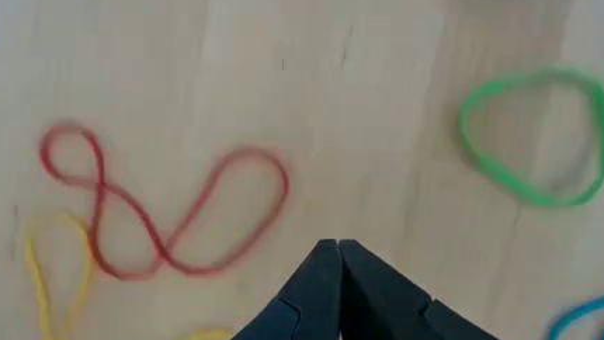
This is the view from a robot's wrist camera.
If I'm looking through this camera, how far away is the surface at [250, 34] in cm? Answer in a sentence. The surface at [250, 34] is at a depth of 19 centimeters.
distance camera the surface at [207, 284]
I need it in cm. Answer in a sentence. Seen from the camera, the surface at [207, 284] lies at a depth of 19 centimeters.
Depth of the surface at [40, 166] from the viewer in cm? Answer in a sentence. From the viewpoint of this photo, the surface at [40, 166] is 19 centimeters away.
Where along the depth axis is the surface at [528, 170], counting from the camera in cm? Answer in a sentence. The depth of the surface at [528, 170] is 19 centimeters.
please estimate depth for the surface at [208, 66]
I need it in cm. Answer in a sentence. The surface at [208, 66] has a depth from the camera of 19 centimeters.
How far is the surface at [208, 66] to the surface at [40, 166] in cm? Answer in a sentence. The real-world distance between the surface at [208, 66] and the surface at [40, 166] is approximately 8 centimeters.
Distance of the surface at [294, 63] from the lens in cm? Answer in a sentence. Seen from the camera, the surface at [294, 63] lies at a depth of 19 centimeters.
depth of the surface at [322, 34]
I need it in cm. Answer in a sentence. The z-distance from the camera to the surface at [322, 34] is 19 centimeters.
